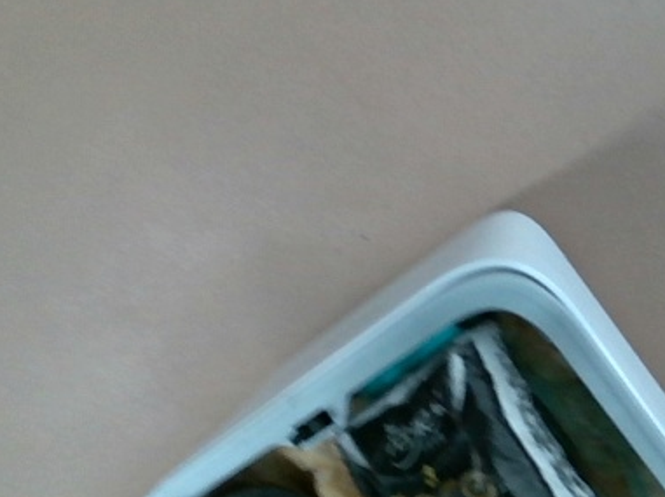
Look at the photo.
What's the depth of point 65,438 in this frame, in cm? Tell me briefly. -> 35.1cm.
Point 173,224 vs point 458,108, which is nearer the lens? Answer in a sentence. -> That would be point 458,108.
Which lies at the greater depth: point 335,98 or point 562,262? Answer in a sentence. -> That's point 335,98.
